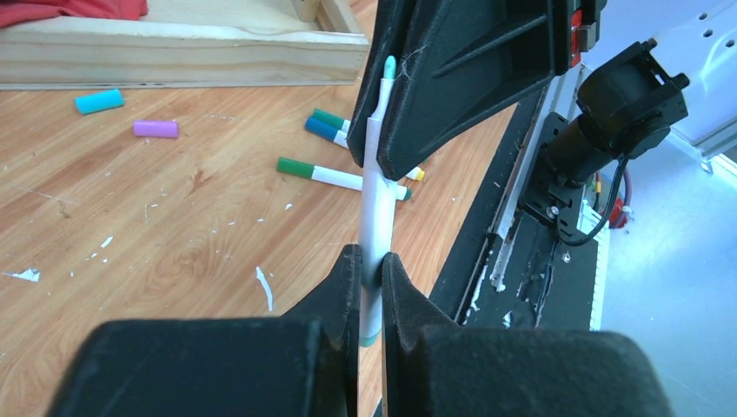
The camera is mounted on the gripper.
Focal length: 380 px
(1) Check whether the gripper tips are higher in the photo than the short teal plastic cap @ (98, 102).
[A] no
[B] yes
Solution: A
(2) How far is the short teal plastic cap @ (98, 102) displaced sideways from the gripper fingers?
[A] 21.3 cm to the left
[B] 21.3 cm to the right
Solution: A
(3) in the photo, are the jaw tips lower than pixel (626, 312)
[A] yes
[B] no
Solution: B
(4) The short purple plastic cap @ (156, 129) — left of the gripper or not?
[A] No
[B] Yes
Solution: B
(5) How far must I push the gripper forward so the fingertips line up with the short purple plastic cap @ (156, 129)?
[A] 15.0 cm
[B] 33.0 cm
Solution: A
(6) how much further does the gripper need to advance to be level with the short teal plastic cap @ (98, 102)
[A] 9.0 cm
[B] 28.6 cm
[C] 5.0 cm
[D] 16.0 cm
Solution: D
